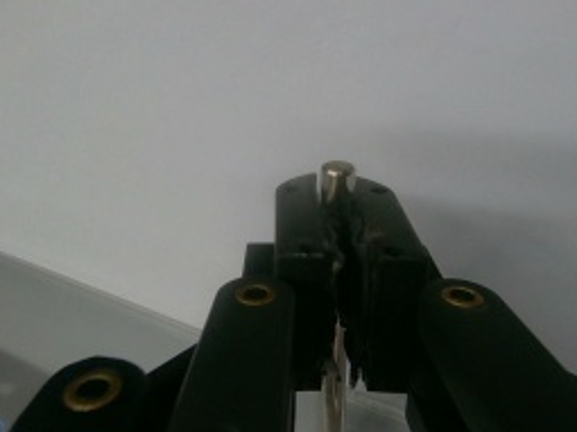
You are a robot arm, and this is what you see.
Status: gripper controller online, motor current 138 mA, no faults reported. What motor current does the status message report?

The reported motor current is 138 mA.

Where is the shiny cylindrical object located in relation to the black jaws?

Between the two jaws

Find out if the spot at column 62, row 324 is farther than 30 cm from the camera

No.

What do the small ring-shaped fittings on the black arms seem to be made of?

They seem to be made of a brass-coloured metal.

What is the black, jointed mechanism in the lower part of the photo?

It appears to be a robotic gripper with two jaws.

